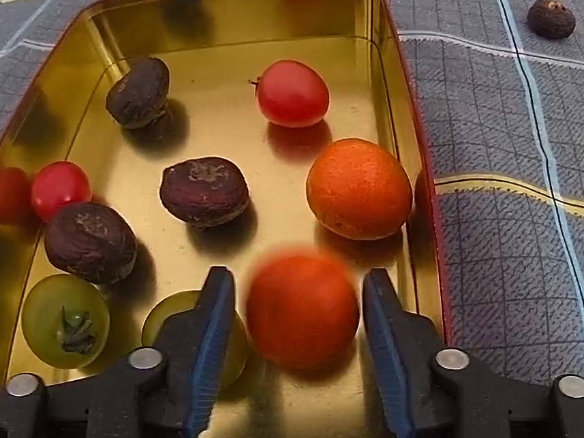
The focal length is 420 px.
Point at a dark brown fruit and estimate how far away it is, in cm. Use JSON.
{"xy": [204, 192], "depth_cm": 15.9}
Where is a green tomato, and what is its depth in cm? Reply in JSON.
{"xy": [64, 312], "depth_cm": 12.6}
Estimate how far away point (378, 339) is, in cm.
8.7
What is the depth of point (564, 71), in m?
0.215
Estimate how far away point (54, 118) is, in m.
0.196
